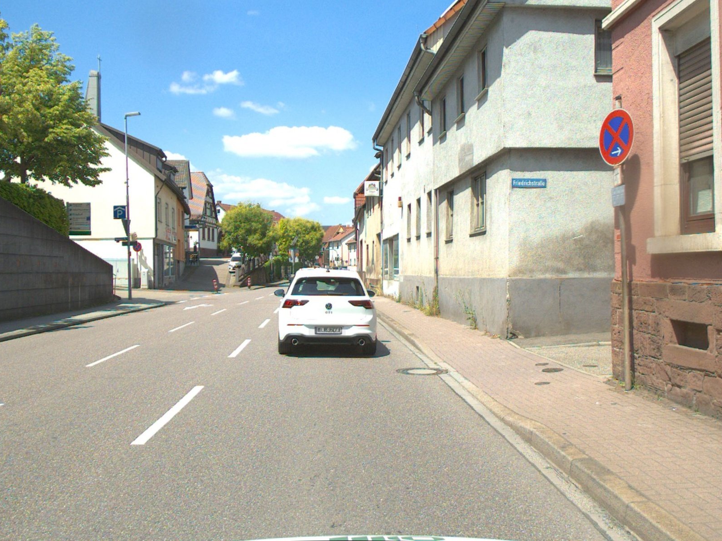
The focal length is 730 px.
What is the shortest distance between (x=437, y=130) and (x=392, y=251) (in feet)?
46.4

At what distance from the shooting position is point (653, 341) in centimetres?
769

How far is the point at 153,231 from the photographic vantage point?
46522mm

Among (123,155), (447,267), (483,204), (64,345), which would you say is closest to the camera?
(64,345)

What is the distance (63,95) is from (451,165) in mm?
18439

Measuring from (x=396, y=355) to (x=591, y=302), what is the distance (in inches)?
147

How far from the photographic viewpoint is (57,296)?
2427 centimetres

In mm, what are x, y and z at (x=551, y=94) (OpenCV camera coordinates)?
(3455, -3049, 13276)

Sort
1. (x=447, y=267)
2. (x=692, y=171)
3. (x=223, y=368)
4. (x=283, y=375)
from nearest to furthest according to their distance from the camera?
1. (x=692, y=171)
2. (x=283, y=375)
3. (x=223, y=368)
4. (x=447, y=267)

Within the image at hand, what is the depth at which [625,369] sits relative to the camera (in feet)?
27.2

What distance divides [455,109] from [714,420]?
39.3 feet

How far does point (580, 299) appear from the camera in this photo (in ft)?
43.9

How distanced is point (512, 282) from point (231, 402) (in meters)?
6.68

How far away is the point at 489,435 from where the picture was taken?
6800 millimetres

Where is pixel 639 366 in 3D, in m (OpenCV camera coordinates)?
(2.94, 0.97, 7.75)

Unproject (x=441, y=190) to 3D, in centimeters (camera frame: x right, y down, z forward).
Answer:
(220, -208, 1992)

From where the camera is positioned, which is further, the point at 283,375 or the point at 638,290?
the point at 283,375

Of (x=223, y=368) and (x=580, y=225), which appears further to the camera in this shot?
(x=580, y=225)

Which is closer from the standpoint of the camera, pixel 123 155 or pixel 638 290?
pixel 638 290

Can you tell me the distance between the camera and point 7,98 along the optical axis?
28.5m

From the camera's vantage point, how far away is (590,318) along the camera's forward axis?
13.4 metres

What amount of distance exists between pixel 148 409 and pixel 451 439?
10.9 feet

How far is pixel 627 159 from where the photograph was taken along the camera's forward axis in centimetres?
811
